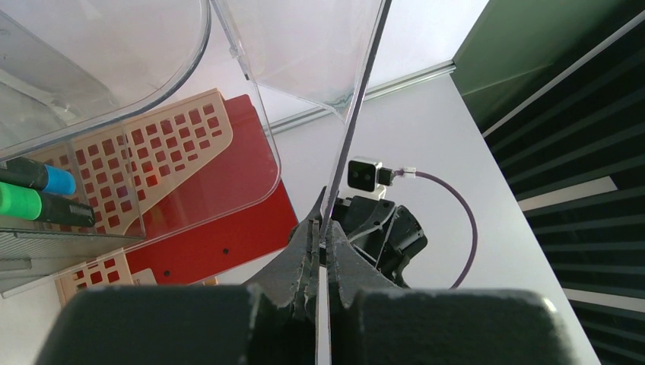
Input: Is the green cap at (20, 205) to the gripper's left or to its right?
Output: Relative to the end effector, the green cap at (20, 205) falls on the left.
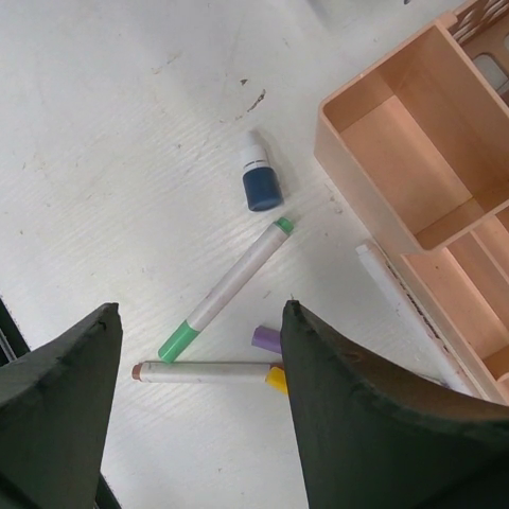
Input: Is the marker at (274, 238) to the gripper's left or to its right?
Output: Relative to the end effector, the marker at (274, 238) falls on the right.
